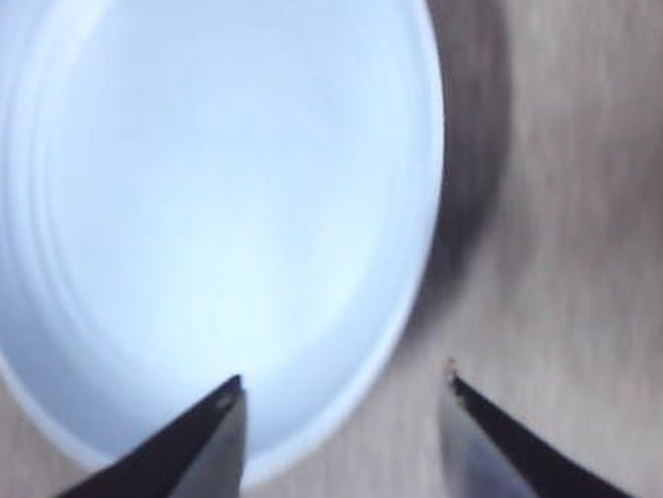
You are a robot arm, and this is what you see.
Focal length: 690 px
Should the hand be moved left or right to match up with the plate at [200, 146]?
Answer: Left, as far as I can tell.
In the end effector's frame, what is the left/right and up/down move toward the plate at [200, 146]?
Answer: Shift 4.9cm to the left and 2.3cm up.
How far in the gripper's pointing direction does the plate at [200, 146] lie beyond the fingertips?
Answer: 12.8cm more.
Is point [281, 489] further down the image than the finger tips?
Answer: Yes.
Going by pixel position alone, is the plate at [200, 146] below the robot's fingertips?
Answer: No.
